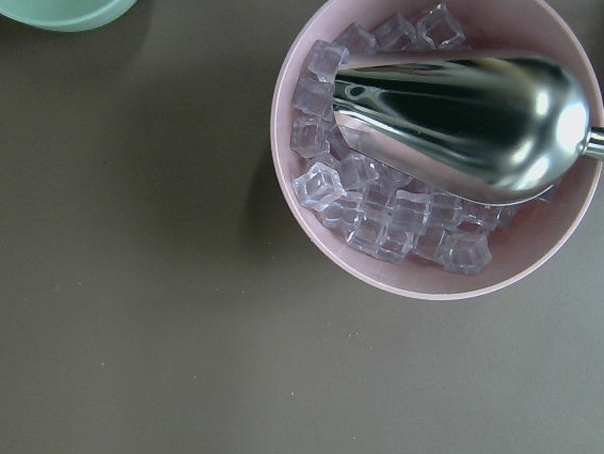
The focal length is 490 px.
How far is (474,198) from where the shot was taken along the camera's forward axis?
300mm

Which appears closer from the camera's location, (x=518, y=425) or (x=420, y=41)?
(x=420, y=41)

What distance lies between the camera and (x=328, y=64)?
0.31 m

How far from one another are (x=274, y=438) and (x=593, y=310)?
272mm

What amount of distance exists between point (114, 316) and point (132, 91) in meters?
0.17

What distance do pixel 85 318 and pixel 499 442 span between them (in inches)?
13.24

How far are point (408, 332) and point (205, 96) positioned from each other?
24.2 centimetres

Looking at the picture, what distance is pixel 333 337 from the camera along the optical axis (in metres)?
0.39

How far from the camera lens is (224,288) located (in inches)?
15.07

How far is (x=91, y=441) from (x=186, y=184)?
210 mm

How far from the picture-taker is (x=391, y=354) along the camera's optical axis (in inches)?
15.24

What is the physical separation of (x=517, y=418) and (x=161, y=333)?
28.6 cm

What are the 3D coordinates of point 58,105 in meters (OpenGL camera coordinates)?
(-0.187, 0.093, -0.378)

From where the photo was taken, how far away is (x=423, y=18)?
0.33 m

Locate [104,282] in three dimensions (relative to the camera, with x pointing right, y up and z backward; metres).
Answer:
(-0.151, -0.042, -0.380)

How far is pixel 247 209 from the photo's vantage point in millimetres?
383

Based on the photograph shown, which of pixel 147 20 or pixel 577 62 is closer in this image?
pixel 577 62

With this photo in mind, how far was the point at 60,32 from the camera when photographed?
1.237 ft

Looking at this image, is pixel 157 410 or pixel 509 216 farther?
pixel 157 410

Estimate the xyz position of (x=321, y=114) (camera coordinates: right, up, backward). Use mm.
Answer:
(13, 74, -322)

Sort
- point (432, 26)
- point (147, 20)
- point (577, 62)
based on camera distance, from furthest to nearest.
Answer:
point (147, 20) → point (432, 26) → point (577, 62)

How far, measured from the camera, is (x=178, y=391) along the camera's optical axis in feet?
1.26

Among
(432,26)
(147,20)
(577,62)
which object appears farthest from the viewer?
(147,20)
